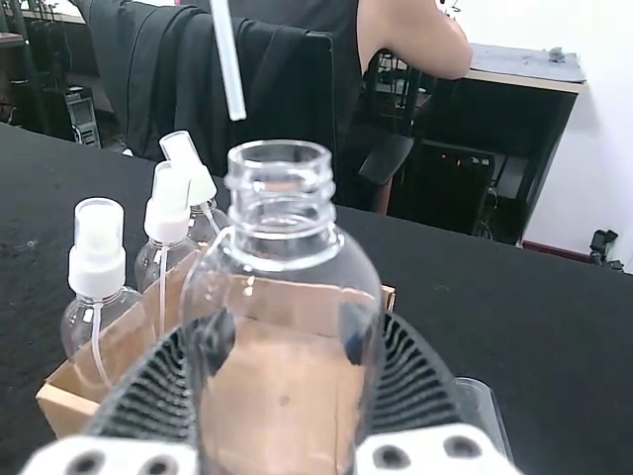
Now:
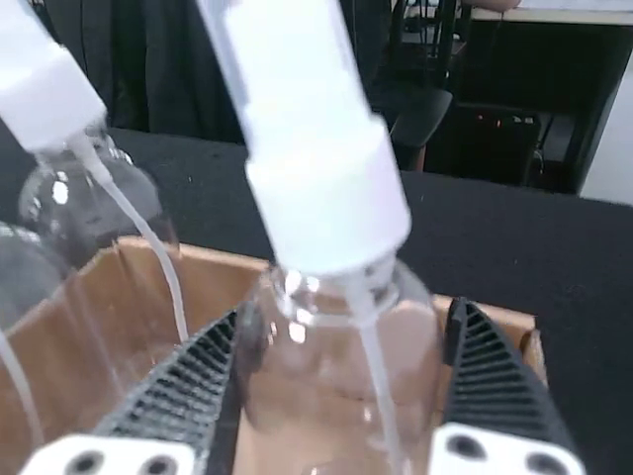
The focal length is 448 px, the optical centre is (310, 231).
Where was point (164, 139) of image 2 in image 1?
hidden
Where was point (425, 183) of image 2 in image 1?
[367, 213]
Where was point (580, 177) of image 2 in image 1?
[528, 213]
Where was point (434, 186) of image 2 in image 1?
[372, 215]
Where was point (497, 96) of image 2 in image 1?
[459, 140]
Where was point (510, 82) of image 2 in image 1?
[470, 129]
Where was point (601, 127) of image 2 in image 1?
[545, 171]
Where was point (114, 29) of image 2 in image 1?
[154, 87]
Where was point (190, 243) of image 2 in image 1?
hidden
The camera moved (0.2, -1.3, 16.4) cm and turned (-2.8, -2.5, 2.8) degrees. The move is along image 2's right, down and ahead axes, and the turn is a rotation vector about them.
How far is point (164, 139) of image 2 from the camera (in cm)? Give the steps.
Match in image 1: hidden, so can't triangulate
Depth by eye ≈ 35.0 cm
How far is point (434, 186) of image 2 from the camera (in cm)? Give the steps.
Match in image 1: (372, 215)
Lens distortion: small
Without the rotation = (372, 215) rotated by (2.8, 2.5, -2.8) degrees = (391, 189)
Disparity in x = 391 − 434 = -43 px
Pixels from centre = 391 − 310 = 81 px
Depth = (focal length × move right − pixels from centre × move ahead) ÷ disparity = (448 × 0.2 − 81 × 16.4) ÷ (-43) = (89.6 − 1328.4) ÷ (-43) = -1238.8 ÷ (-43) = 28.8 cm
